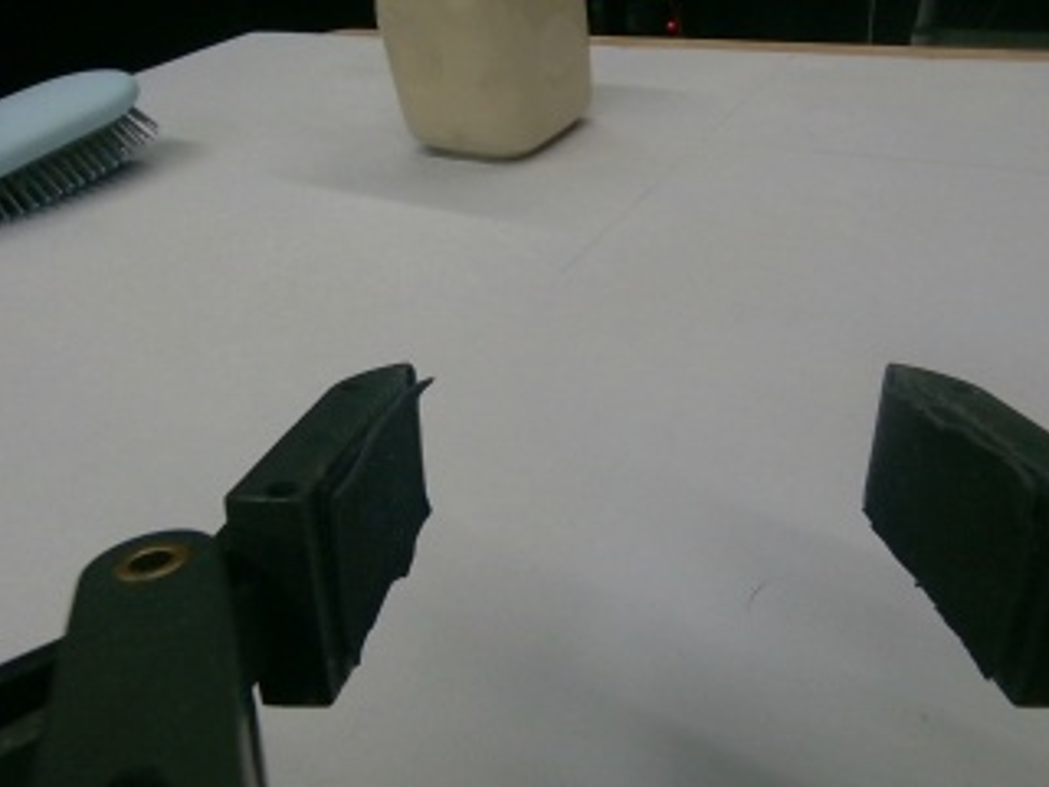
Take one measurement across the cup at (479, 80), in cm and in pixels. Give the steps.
Actual size ≈ 9.6 cm
Edges: (395, 80), (591, 80)
Size in the image = 591 − 395 = 196 px
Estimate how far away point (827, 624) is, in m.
0.142
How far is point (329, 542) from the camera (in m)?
0.070
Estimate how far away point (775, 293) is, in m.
0.235
